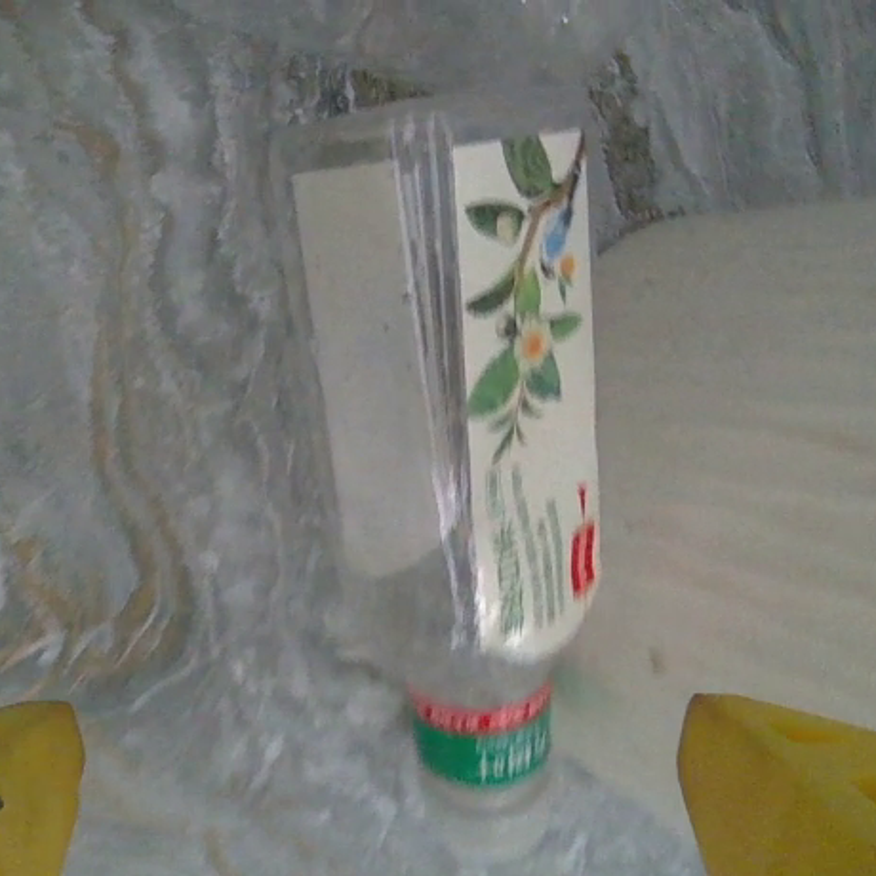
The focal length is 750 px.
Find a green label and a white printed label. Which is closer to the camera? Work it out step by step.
Green label: pixel (497, 747), depth ≈ 20.2 cm
White printed label: pixel (518, 189), depth ≈ 14.3 cm
Compare the depths: 14.3 < 20.2
Answer: white printed label
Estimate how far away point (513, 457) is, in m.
0.162
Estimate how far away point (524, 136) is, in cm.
14.1
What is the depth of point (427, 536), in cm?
17.5
